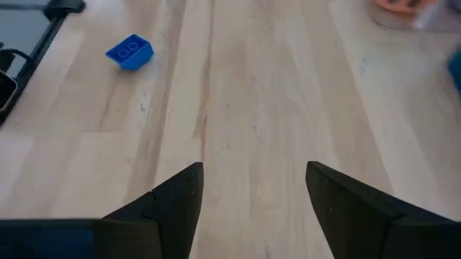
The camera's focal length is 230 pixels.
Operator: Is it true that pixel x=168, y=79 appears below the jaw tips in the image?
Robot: no
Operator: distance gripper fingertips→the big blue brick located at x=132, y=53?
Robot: 26 cm
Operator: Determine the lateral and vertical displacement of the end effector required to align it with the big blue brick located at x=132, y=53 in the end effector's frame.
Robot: left by 14 cm and up by 4 cm
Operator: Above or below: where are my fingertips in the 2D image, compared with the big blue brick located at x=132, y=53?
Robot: below
